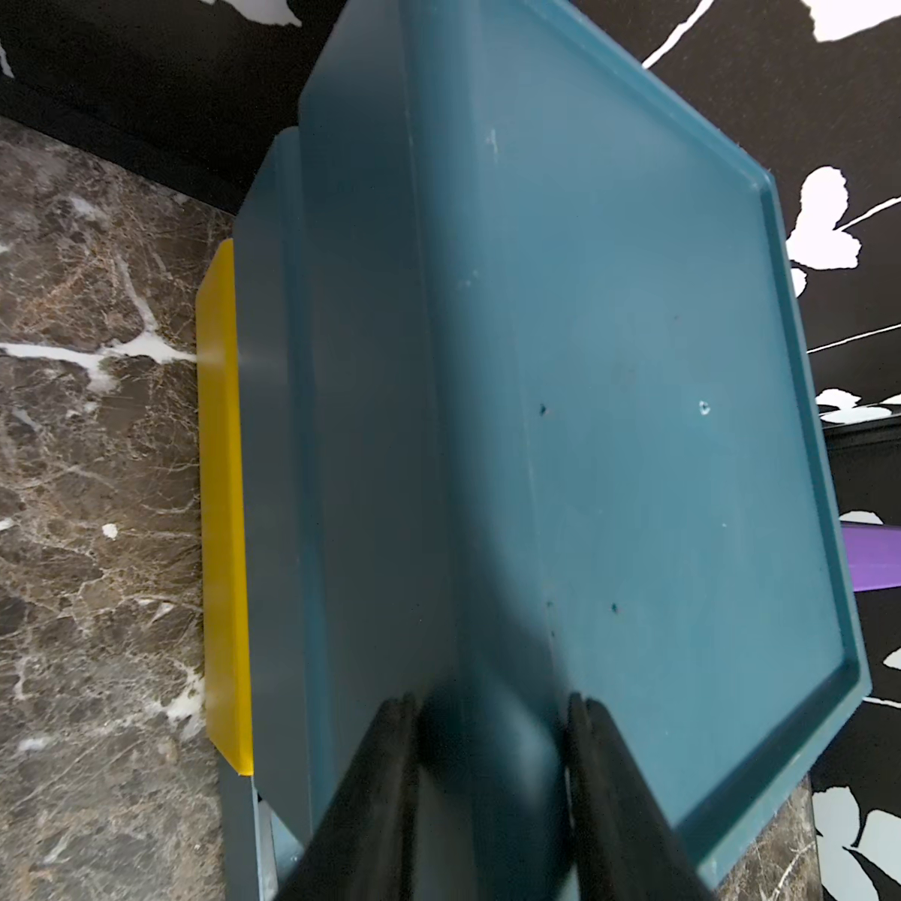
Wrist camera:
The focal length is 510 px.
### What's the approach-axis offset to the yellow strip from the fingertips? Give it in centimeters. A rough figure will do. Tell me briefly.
13 centimeters from the fingertips.

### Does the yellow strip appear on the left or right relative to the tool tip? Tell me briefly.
Left for the yellow strip.

